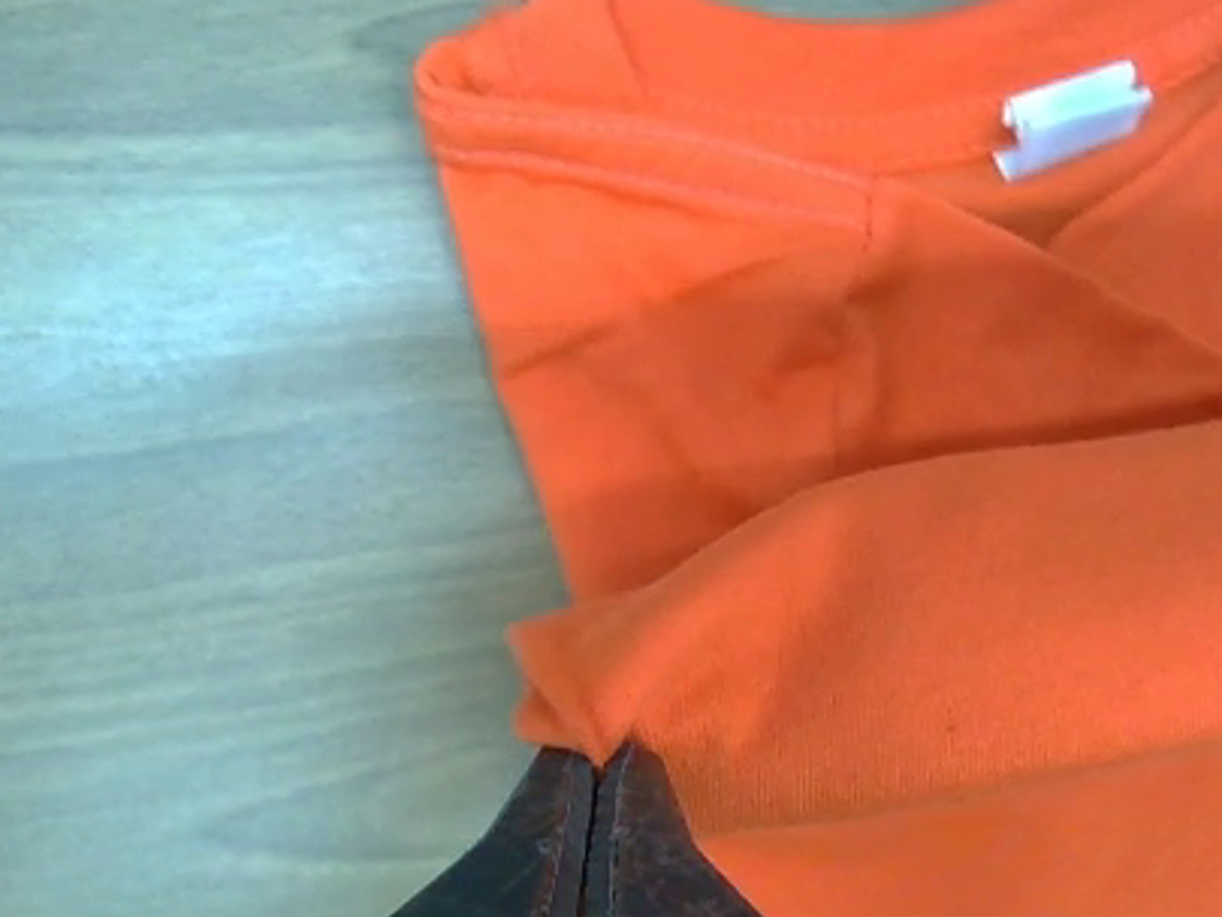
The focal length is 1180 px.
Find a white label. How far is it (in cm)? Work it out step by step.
Location: (1060, 122)
Edges: (1015, 138), (1141, 87)
Span in the image = sqrt((1141 - 1015)**2 + (138 - 87)**2) = 136 px
Real span ~ 2.5 cm
Depth = focal length * real span / span in the image = 1180 * 2.5 / 136 = 21.7 cm
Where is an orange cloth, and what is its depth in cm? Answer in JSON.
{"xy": [1087, 553], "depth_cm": 15.7}
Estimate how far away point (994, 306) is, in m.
0.233
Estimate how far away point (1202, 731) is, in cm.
15.8
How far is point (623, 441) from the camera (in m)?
0.231
